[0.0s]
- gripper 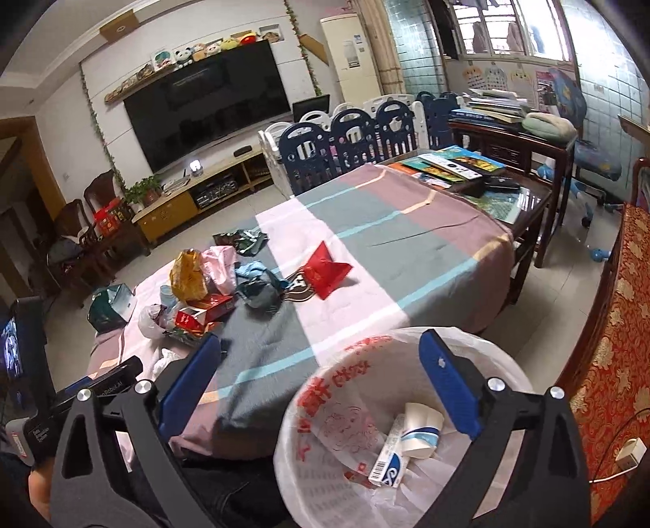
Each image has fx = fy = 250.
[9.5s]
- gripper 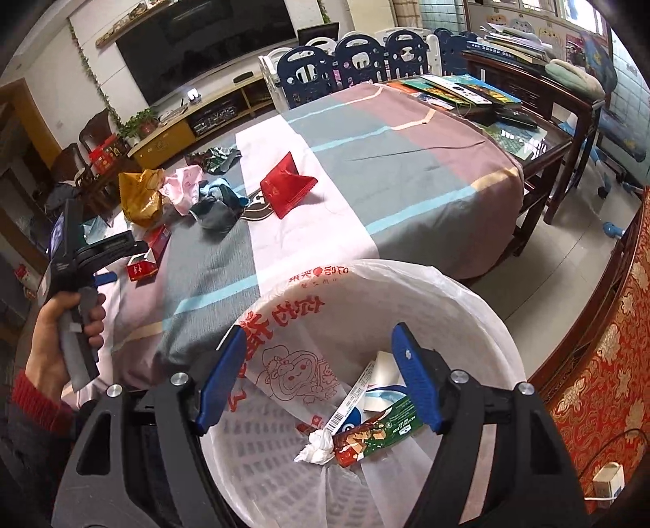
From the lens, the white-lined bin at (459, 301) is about 0.18 m away.
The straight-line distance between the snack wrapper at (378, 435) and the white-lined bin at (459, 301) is 0.21 m.
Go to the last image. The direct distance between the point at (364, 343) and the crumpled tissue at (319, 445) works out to 0.15 m.
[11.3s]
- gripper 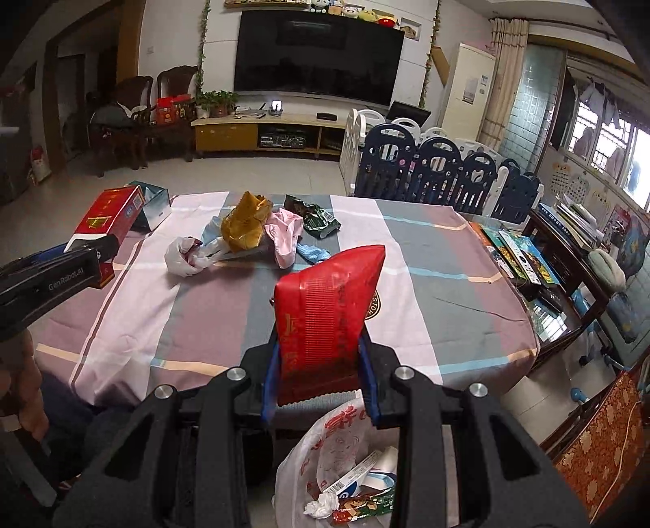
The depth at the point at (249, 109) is 2.13 m.
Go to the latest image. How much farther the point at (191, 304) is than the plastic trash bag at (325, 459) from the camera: 0.07 m.
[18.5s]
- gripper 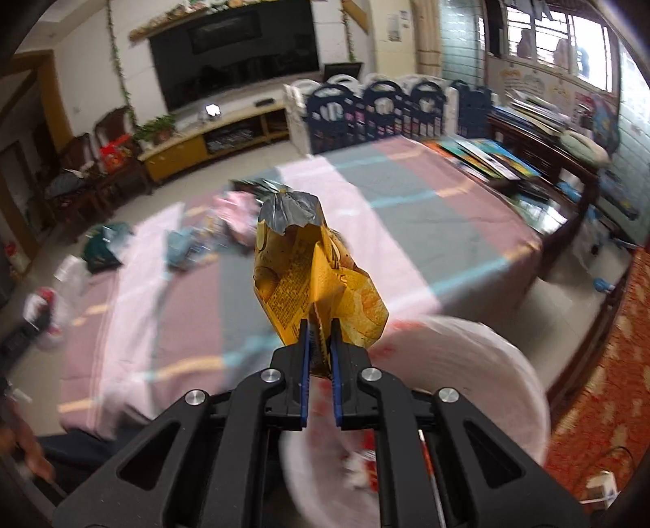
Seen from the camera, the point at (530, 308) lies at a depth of 0.70 m.
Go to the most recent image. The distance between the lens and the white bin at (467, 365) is 0.26 m.
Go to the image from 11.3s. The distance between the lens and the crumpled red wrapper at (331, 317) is 0.10 m.
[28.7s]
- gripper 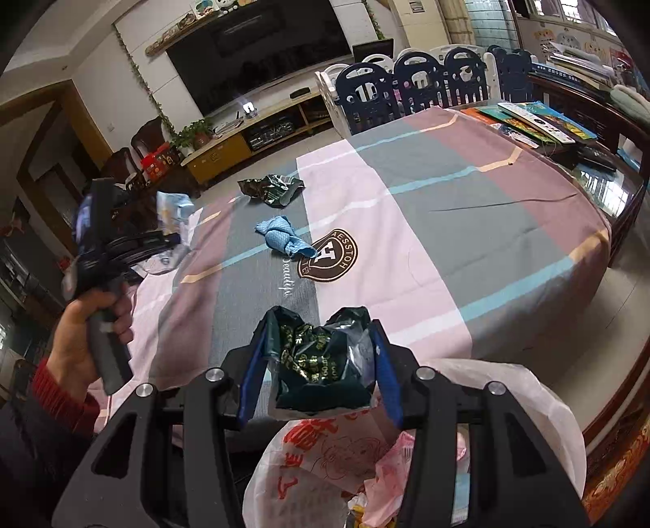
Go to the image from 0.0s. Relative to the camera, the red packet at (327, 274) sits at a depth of 0.38 m.
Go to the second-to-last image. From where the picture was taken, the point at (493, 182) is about 0.44 m away.
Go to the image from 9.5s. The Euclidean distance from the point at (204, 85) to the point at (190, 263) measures 2.57 m.
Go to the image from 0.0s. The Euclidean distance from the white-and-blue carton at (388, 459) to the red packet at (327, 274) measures 0.32 m.
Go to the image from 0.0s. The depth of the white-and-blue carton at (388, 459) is 0.30 m.
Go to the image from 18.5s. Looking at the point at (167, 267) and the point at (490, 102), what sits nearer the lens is the point at (167, 267).
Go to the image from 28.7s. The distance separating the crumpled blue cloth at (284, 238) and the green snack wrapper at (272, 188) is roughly 0.16 m.
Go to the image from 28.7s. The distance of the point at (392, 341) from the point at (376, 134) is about 0.49 m.
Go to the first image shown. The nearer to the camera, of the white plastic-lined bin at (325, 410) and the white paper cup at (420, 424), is the white plastic-lined bin.
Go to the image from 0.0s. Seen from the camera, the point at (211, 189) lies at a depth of 2.18 m.
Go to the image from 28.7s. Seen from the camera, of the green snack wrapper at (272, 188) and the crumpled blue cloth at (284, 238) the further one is the green snack wrapper.
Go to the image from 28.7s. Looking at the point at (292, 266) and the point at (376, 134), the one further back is the point at (376, 134).
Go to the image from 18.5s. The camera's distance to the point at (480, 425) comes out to 0.05 m.
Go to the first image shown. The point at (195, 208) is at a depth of 2.14 m.
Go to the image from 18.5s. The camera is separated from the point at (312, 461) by 0.19 m.
